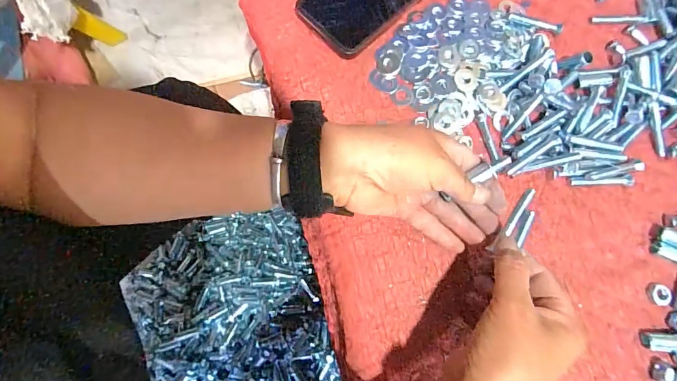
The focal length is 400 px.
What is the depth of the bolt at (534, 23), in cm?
40.4
